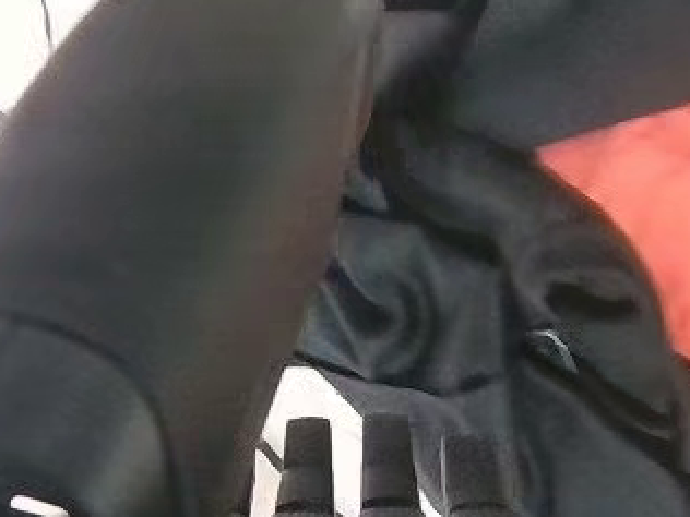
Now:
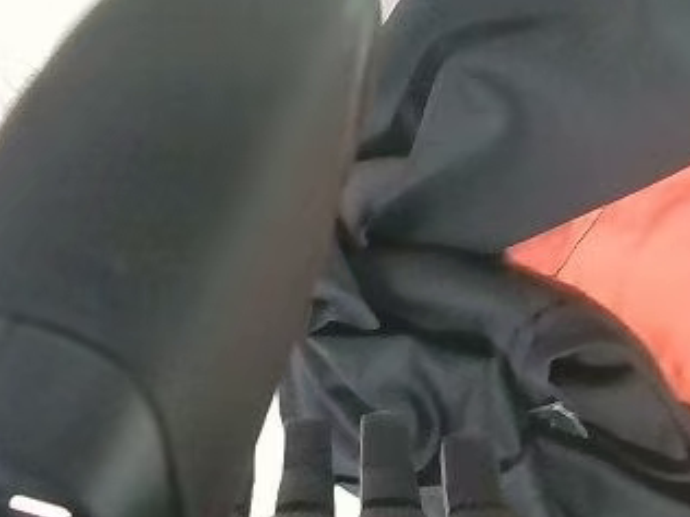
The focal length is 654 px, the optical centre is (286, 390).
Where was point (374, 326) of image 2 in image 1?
[384, 209]
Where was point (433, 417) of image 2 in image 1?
[423, 319]
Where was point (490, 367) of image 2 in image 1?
[491, 277]
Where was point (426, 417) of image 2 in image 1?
[416, 317]
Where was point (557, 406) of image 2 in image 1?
[551, 334]
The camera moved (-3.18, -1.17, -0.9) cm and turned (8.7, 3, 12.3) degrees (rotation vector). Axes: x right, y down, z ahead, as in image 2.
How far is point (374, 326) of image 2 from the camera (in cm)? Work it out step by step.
Same point in image 1: (384, 209)
Lens distortion: small
With the camera's turn undone = (384, 209) rotated by (-8.7, -3, -12.3) degrees = (318, 300)
Parallax in x = 318 - 374 = -56 px
Pixels from centre = 318 - 286 = 32 px
Depth = (focal length * move right - pixels from centre * move ahead) / parallax = (654 * (-3.18) - 32 * (-0.9)) / (-56) = (-2079.72 - (-28.8)) / (-56) = -2050.92 / (-56) = 36.6 cm
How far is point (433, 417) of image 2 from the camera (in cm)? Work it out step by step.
Same point in image 1: (423, 319)
Lens distortion: small
With the camera's turn undone = (423, 319) rotated by (-8.7, -3, -12.3) degrees = (379, 395)
Parallax in x = 379 - 433 = -54 px
Pixels from centre = 379 - 286 = 93 px
Depth = (focal length * move right - pixels from centre * move ahead) / parallax = (654 * (-3.18) - 93 * (-0.9)) / (-54) = (-2079.72 - (-83.7)) / (-54) = -1996.02 / (-54) = 37.0 cm
